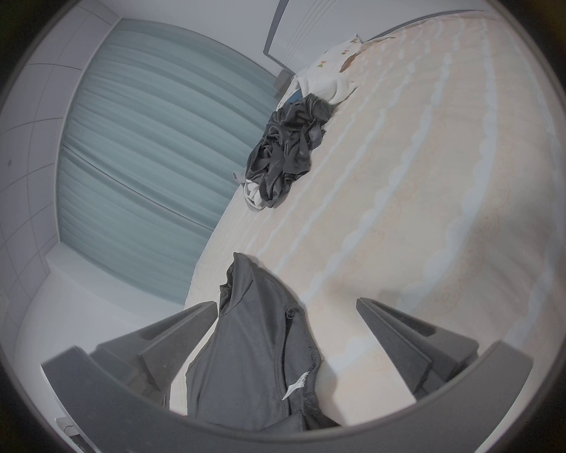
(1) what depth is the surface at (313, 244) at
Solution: 195 mm.
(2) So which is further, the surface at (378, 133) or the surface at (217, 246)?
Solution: The surface at (217, 246).
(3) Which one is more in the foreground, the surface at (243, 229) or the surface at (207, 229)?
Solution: The surface at (243, 229).
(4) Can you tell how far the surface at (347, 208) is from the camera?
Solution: 172 mm.
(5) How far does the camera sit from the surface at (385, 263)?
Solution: 111 mm.
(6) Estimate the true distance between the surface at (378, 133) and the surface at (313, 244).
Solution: 183 mm.
